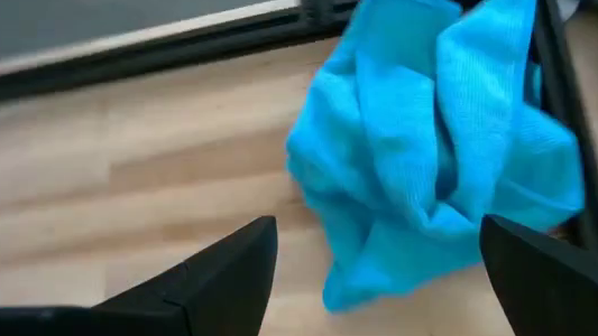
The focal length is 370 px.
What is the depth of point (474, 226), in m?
0.208
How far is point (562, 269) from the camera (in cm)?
7.2
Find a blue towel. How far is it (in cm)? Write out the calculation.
Location: (425, 151)
Endpoints: (288, 154), (535, 107)
Apparent size = √((535 − 288)² + (154 − 107)²) = 251 px
Actual size ≈ 15.8 cm
Distance = focal length × actual size / apparent size = 370 × 15.8 / 251 = 23.3 cm
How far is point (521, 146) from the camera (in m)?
0.216
